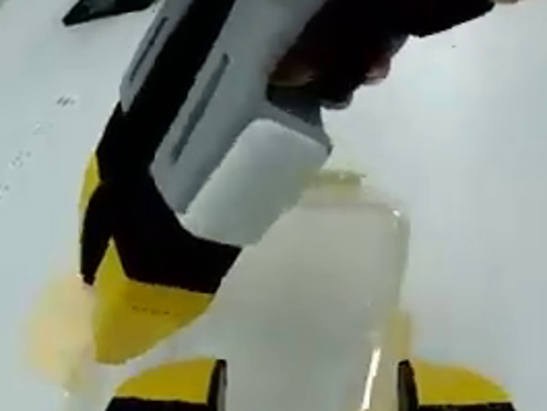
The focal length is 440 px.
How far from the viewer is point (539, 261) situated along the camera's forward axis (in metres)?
0.208

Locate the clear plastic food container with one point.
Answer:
(308,374)

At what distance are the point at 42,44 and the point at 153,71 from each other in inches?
22.37

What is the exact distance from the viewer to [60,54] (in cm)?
51.2

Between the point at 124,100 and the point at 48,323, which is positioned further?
the point at 48,323

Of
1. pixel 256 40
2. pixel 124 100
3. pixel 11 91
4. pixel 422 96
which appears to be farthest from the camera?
pixel 11 91

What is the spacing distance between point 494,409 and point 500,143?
23.4 centimetres

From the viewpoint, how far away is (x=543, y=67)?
0.306 meters

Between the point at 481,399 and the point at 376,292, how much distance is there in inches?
5.59

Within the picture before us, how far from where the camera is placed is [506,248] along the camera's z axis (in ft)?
0.716

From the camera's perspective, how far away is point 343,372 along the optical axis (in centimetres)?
20.0

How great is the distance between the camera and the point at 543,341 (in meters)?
0.181

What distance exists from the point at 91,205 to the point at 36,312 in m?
0.162

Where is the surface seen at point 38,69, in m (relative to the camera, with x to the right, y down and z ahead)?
(-0.318, -0.171, 0.501)

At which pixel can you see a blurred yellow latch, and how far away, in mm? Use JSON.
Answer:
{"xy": [62, 321], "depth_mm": 250}

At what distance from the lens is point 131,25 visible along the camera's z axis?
51.3cm

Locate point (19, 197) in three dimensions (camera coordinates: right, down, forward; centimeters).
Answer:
(-22.3, -0.2, 33.8)

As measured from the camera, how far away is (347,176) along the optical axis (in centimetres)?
27.7

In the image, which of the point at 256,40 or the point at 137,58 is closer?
the point at 256,40
